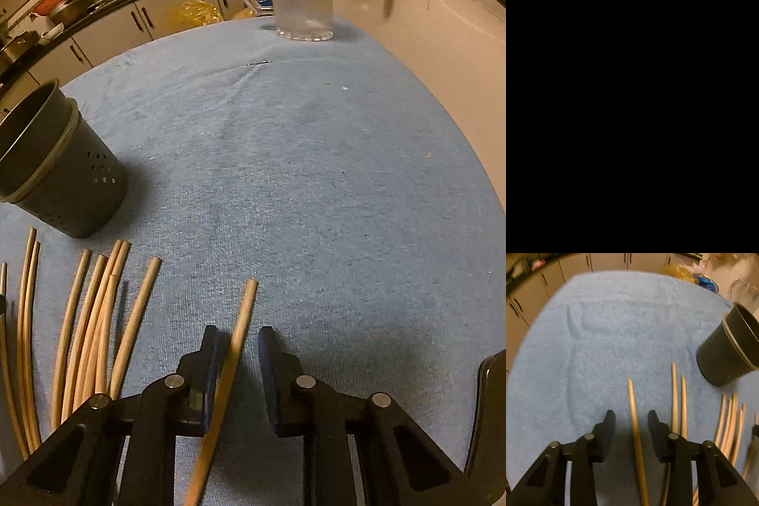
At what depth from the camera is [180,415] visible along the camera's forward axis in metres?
0.062

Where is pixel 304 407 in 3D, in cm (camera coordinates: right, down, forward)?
(1.7, 4.7, 6.5)

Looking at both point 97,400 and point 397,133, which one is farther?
point 397,133

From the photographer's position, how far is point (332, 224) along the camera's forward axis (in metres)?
0.144

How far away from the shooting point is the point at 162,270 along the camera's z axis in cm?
14.6

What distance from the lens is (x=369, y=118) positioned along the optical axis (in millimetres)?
170

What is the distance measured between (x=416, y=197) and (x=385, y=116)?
8.3cm

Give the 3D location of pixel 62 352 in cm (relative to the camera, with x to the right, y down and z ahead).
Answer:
(-13.5, 6.9, 12.9)

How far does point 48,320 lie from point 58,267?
4.4 cm

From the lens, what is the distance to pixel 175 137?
18.3 centimetres

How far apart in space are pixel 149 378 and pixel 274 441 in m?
0.081

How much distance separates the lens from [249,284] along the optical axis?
136 mm

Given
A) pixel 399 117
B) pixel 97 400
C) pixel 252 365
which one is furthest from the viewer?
pixel 399 117

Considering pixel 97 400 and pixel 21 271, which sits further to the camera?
pixel 21 271

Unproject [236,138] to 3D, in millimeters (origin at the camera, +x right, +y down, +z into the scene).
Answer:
(-11, -86, 174)

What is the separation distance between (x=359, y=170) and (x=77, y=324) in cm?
22.5

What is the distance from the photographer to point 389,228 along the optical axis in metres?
0.139

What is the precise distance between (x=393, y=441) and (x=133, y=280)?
0.156 m

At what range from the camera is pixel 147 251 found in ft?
0.497

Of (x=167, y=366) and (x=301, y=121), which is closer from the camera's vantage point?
(x=167, y=366)

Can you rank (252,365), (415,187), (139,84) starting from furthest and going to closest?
1. (139,84)
2. (415,187)
3. (252,365)

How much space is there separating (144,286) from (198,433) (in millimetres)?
100

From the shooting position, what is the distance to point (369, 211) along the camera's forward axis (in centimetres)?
14.4
